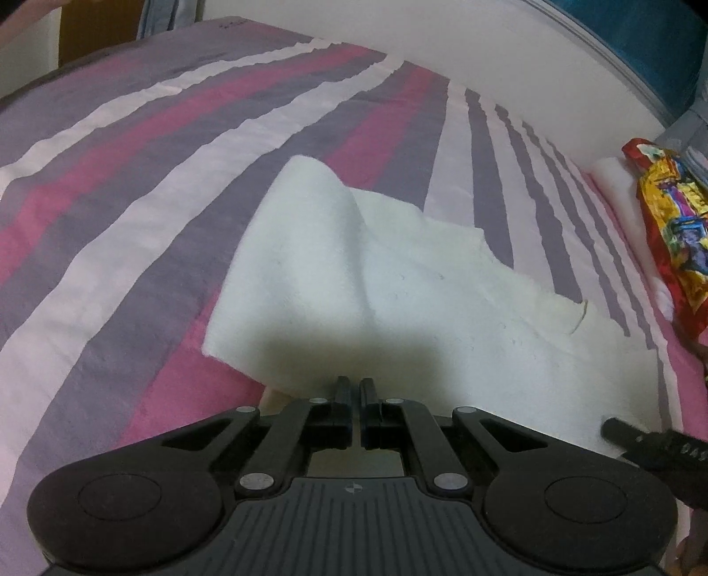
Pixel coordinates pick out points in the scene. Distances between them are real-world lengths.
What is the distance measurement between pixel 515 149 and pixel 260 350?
67.7cm

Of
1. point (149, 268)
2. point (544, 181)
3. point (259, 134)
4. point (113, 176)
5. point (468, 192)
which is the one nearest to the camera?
point (149, 268)

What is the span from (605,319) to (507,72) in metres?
0.89

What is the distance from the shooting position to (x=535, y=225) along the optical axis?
0.37 metres

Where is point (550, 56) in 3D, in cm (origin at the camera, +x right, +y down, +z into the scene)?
(59.7, -76.6, 66.1)

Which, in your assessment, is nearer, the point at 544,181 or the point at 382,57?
the point at 544,181

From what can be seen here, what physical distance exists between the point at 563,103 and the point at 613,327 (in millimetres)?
898

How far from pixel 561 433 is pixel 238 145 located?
35.7 cm

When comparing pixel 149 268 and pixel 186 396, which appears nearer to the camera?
pixel 186 396

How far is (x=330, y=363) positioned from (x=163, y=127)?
0.29 metres

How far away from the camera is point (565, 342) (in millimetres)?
245

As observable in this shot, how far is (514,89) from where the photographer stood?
784mm

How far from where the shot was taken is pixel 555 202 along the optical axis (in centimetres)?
47.5

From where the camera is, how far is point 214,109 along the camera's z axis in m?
0.30

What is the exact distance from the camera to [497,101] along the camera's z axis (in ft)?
2.73

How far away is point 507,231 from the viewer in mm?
331

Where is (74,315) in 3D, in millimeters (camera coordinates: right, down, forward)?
(-156, 5, 133)

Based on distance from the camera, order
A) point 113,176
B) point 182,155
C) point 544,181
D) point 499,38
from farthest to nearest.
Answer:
point 499,38 → point 544,181 → point 182,155 → point 113,176

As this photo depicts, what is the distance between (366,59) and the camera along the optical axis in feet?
2.25

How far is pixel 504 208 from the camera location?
36.5 cm

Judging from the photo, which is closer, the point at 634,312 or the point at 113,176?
the point at 113,176

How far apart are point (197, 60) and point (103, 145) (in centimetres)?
33.0

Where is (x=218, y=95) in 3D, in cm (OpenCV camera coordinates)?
(-17.5, -26.7, 32.9)
